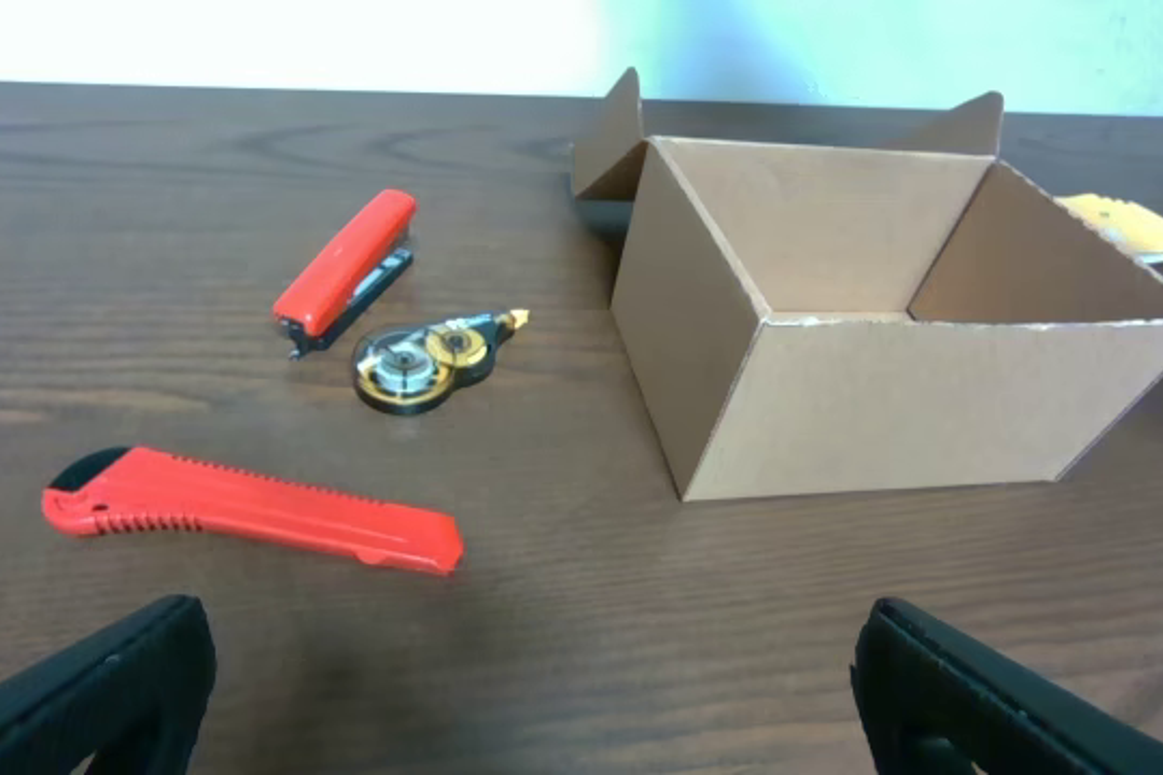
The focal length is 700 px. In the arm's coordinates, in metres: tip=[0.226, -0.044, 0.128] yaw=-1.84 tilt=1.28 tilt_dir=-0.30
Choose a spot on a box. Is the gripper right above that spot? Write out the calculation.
Box: pixel (894, 332)
Going straight down, the gripper lands: below the picture
Error right in the picture ≈ 0.131 m
Error up in the picture ≈ 0.141 m
Picture right, in the arm's axes = (cos(yaw), sin(yaw)) = (cos(-1.84), sin(-1.84)) = (-0.266, -0.964)
Picture up, in the arm's axes = (-sin(yaw), cos(yaw)) = (0.964, -0.266)
Move = error right × picture right + error up × picture up = 0.131 × (-0.266, -0.964) + 0.141 × (0.964, -0.266) = (0.101, -0.164) m
Target = tip + move = (0.226, -0.044) + (0.101, -0.164) = (0.327, -0.208) m
Length of the move = √(0.101² + (-0.164)²) = 0.193 m
Lined up (within 0.02 m)? 0.193 ≥ 0.02, so no
